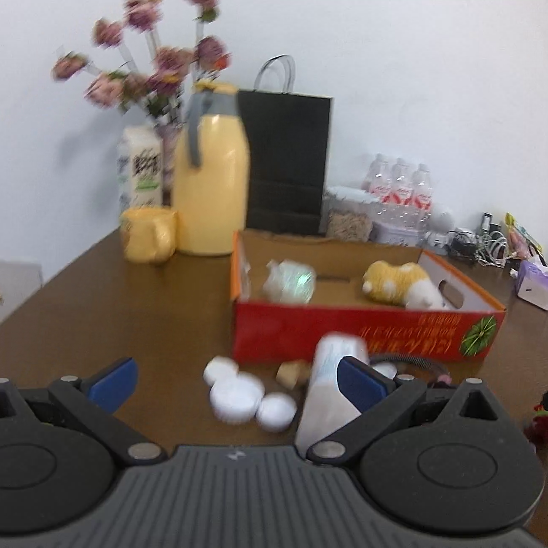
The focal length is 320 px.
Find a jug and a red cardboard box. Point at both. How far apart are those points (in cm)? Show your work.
Jug: pixel (213, 149), depth ≈ 49.2 cm
Red cardboard box: pixel (271, 331), depth ≈ 27.4 cm
Difference in the image plane ≈ 27.4 cm
Depth difference = 49.2 - 27.4 = 21.8 cm
Straight-line distance = √(difference in the image plane² + depth difference²) = √(27.4² + 21.8²) = 35.0 cm
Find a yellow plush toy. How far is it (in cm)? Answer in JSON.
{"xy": [407, 286], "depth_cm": 39.6}
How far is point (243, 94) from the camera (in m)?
0.586
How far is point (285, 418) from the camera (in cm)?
22.5
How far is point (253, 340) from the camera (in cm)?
27.9
